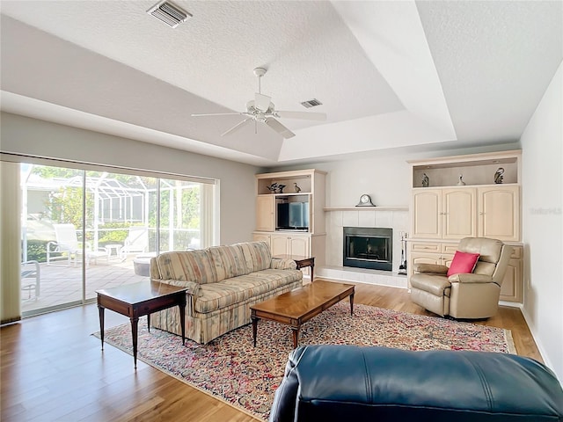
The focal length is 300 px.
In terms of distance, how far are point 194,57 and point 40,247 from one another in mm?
3340

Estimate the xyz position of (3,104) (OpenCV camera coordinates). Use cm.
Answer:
(-294, -113, 322)

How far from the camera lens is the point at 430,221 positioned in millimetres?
5137

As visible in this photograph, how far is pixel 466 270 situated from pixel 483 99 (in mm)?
2218

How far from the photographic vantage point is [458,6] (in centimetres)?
157

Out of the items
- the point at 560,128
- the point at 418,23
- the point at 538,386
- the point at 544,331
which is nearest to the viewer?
the point at 538,386

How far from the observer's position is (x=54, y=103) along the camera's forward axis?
320 centimetres

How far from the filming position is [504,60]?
212 centimetres

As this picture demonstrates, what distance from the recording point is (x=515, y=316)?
3994 mm

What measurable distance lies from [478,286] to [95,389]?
4.15 m

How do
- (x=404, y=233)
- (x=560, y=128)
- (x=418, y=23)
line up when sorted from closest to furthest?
(x=418, y=23) → (x=560, y=128) → (x=404, y=233)

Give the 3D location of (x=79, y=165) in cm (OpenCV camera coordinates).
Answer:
(-280, -63, 421)

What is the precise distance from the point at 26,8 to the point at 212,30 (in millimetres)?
1377

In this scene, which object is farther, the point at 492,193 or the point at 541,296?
the point at 492,193

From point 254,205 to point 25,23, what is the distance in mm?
5174

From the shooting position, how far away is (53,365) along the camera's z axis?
105 inches

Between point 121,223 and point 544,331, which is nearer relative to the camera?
point 544,331

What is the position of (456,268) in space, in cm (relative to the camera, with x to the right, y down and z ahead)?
(240, 79, 417)

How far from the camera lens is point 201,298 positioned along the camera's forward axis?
10.2ft

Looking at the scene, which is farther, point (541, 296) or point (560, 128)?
point (541, 296)

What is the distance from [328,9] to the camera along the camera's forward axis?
7.58ft

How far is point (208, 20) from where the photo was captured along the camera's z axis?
94.7 inches

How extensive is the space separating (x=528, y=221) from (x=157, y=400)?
457cm
